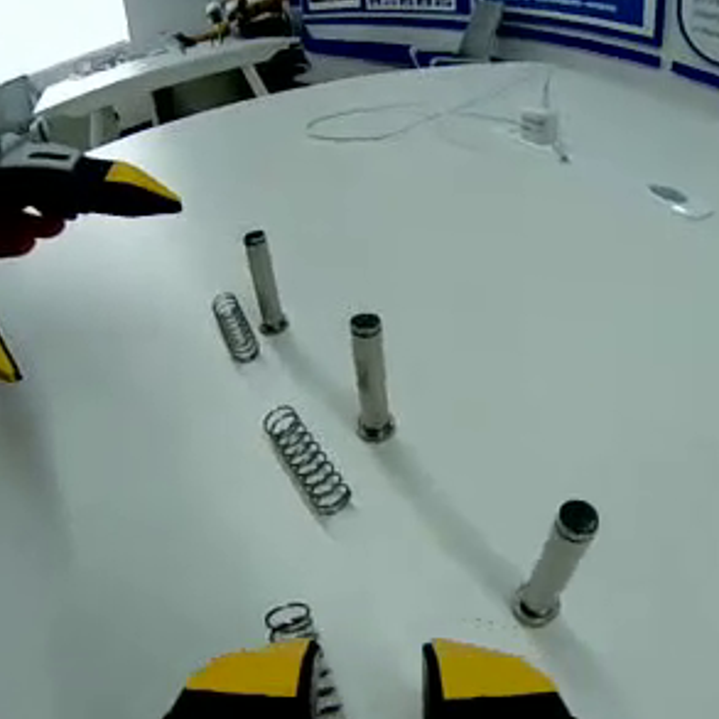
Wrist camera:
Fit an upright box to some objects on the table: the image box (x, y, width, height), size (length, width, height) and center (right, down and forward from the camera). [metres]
metal pin: [513, 501, 86, 125]; [0.012, 0.012, 0.059]; [0.056, 0.063, 0.135] m
metal pin: [351, 314, 44, 130]; [0.013, 0.012, 0.057]; [0.005, 0.010, 0.204] m

